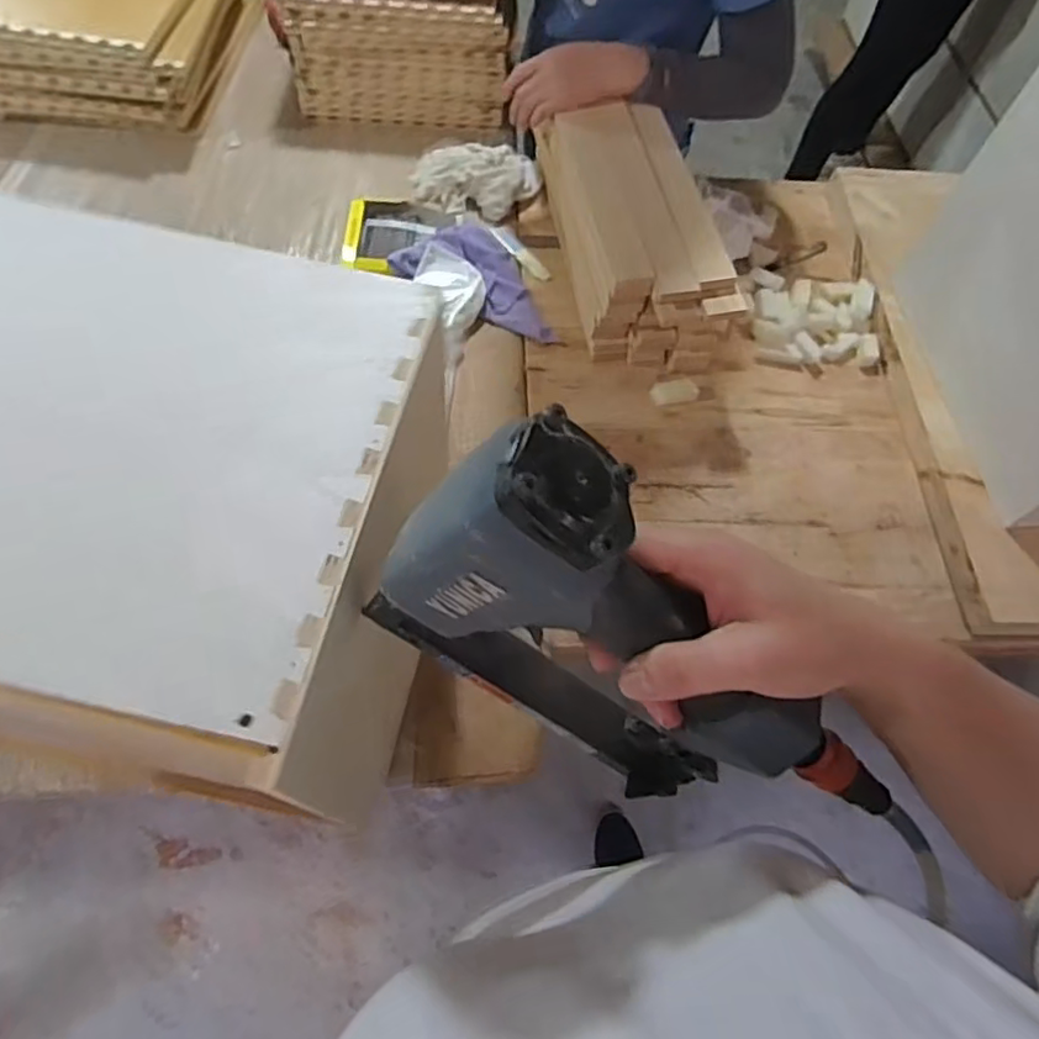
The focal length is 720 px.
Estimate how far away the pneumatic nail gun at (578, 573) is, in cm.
34.6
